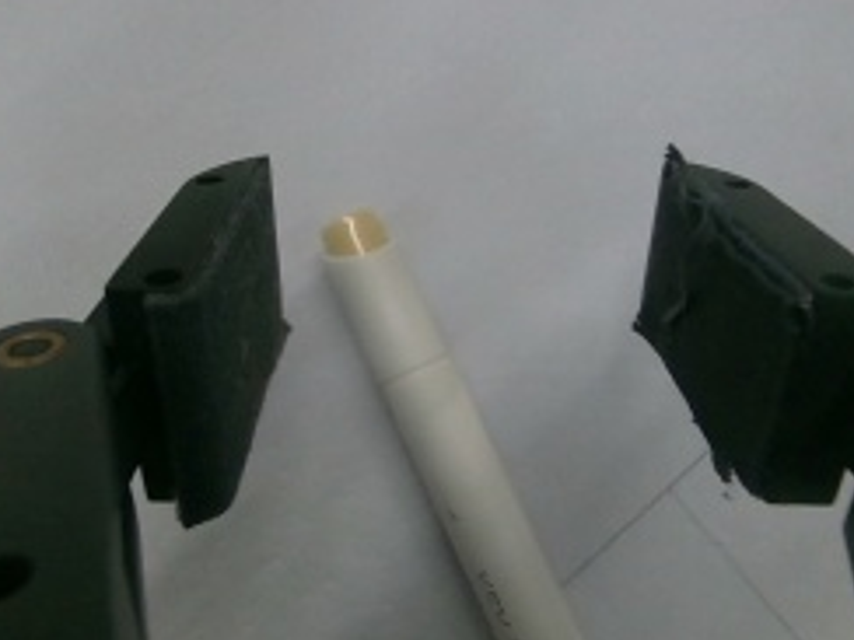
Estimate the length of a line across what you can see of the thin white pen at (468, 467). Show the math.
True size ≈ 1.3 cm
Endpoints: (424, 488), (494, 455)
Size in the image = √((494 − 424)² + (488 − 455)²) = 77 px
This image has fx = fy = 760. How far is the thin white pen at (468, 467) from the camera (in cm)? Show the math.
Distance from the camera = focal length × true size / size in the image = 760 × 1.3 / 77 = 12.8 cm
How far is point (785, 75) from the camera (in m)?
0.14
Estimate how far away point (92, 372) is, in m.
0.07
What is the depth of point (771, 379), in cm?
8.3
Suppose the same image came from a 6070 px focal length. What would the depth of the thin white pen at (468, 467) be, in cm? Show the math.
Distance from the camera = focal length × true size / size in the image = 6070 × 1.3 / 77 = 102.5 cm
